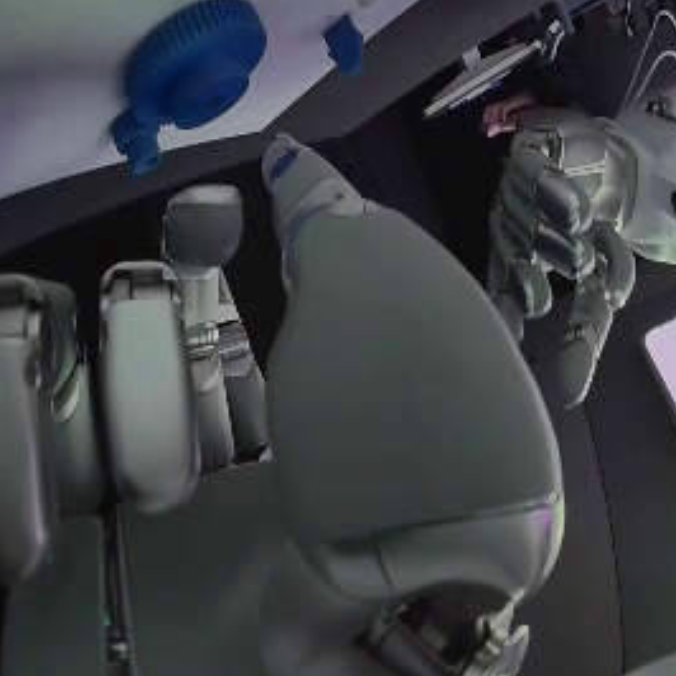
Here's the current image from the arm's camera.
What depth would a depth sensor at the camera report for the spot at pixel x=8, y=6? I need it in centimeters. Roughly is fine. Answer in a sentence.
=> The spot at pixel x=8, y=6 lies at roughly 4 centimeters from the camera.
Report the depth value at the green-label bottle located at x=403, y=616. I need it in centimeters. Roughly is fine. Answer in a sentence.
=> The camera can't see the green-label bottle from here.
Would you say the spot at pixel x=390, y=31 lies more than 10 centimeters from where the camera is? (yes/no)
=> yes
